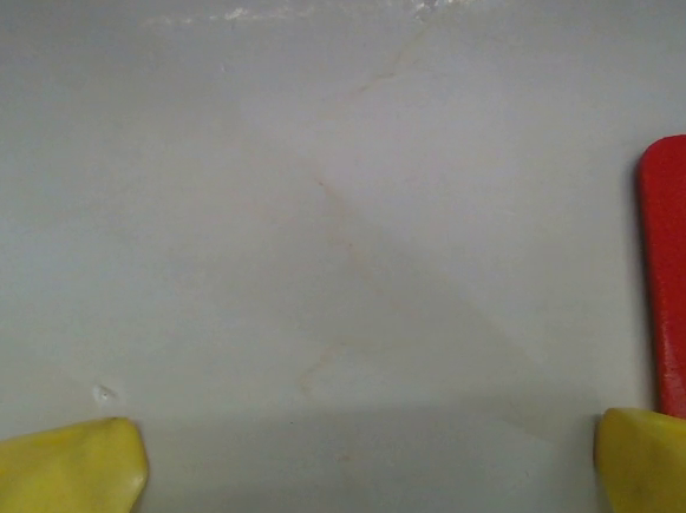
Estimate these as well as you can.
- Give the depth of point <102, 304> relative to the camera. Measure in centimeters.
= 9.2
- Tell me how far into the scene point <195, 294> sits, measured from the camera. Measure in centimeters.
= 9.2
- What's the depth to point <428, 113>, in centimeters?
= 9.1
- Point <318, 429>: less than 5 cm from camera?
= Nope
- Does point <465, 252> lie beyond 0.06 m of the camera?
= Yep
